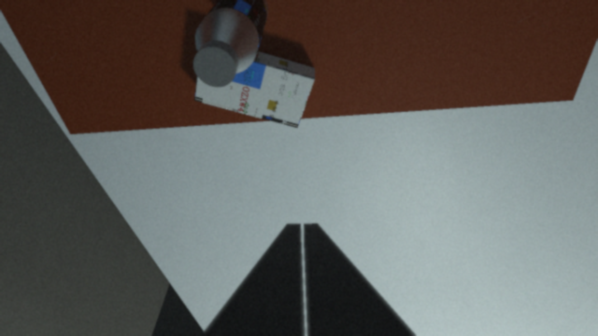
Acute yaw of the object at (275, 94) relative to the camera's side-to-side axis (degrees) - 17°
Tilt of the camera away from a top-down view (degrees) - 38°
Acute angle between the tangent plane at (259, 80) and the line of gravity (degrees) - 90°
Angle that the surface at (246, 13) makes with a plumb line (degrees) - 0°
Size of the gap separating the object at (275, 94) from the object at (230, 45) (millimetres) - 13 mm
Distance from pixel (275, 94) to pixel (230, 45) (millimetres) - 134 mm
